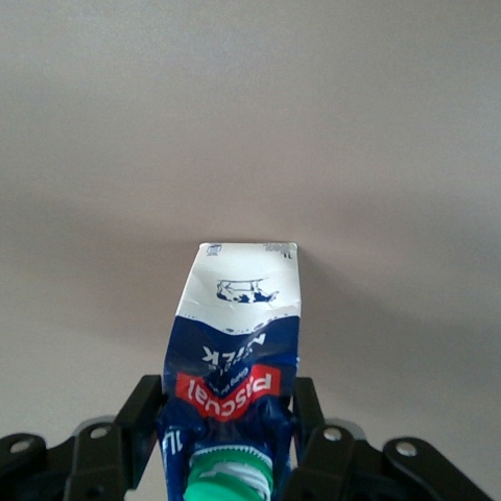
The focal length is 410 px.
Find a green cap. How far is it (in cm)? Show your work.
Position in the image: (215, 479)
Edge pixels: (189, 474), (271, 474)
Size in pixels = 271 - 189 = 82 px
Real size ≈ 2.8 cm
Distance = focal length × real size / size in pixels = 410 × 2.8 / 82 = 14.0 cm
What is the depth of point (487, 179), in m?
0.280
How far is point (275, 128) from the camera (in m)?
0.285
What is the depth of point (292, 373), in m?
0.164
